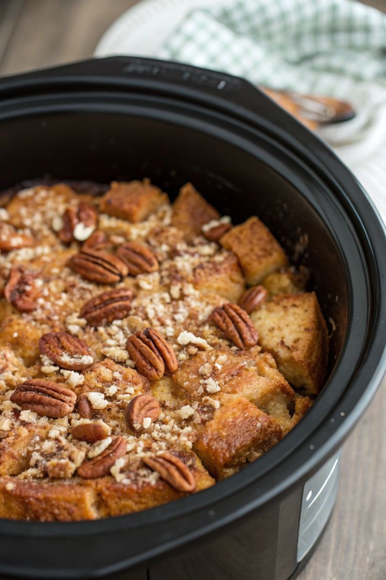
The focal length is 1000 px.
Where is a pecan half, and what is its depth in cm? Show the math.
Location: (44, 397)
Opposite edges: (13, 392), (74, 403)
Size in pixels = sqrt((74 - 13)^2 + (403 - 392)^2) = 62 px
Actual size ≈ 3.0 cm
Distance = focal length * actual size / size in pixels = 1000 * 3.0 / 62 = 48.4 cm
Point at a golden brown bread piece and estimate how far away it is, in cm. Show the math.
Location: (237, 381)
Opposite edges: (179, 367), (295, 395)
Size in pixels = sqrt((295 - 179)^2 + (395 - 367)^2) = 119 px
Actual size ≈ 5.9 cm
Distance = focal length * actual size / size in pixels = 1000 * 5.9 / 119 = 49.6 cm
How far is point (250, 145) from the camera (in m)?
0.566
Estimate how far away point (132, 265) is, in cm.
55.6
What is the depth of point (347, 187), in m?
0.514
